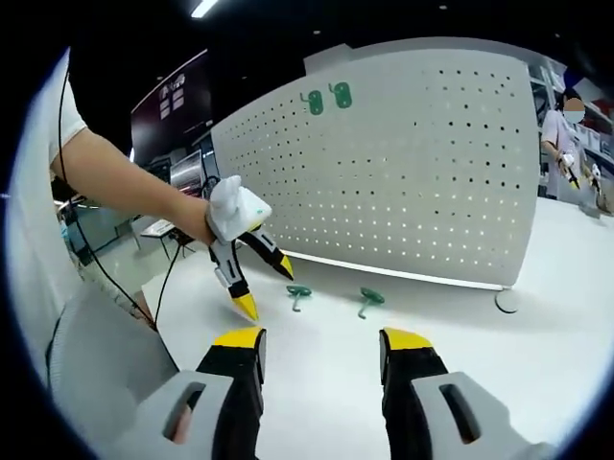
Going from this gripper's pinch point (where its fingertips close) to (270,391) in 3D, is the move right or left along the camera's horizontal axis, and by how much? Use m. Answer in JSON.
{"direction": "left", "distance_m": 0.068}

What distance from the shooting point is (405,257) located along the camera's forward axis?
12.76 inches

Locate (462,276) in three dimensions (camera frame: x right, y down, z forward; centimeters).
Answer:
(24.1, 6.8, 27.3)

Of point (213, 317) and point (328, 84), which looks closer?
point (328, 84)

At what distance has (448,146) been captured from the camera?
213 mm

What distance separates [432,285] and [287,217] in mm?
323

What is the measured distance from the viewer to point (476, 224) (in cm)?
23.2

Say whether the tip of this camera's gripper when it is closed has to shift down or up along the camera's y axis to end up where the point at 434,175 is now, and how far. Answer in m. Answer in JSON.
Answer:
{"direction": "up", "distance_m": 0.140}

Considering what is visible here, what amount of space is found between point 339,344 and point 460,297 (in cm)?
20.7

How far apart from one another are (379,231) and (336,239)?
0.092m

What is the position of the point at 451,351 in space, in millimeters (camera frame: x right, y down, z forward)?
(165, 144, 182)

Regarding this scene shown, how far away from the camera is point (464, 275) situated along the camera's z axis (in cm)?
27.0

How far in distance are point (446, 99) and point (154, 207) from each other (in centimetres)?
43.5

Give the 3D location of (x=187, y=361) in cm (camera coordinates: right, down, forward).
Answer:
(-20.1, 19.3, 21.8)

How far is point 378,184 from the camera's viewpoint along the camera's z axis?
29.9 cm

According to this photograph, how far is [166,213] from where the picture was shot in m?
0.239

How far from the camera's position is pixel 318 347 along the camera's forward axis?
0.240 metres

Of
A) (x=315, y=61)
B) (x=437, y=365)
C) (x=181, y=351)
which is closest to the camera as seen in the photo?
(x=437, y=365)

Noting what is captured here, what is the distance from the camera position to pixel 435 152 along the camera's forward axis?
229 mm

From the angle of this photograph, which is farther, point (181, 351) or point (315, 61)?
point (315, 61)

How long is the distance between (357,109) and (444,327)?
0.339m

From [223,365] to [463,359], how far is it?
0.838ft

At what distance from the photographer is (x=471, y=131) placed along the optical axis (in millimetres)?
184

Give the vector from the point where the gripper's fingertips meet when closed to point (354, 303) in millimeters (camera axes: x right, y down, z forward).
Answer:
(46, 52, 179)

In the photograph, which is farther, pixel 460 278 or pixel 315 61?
pixel 315 61

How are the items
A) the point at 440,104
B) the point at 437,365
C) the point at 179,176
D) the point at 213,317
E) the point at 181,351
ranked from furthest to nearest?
the point at 179,176 → the point at 213,317 → the point at 181,351 → the point at 440,104 → the point at 437,365

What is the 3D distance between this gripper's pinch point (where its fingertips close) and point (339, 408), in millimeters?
129
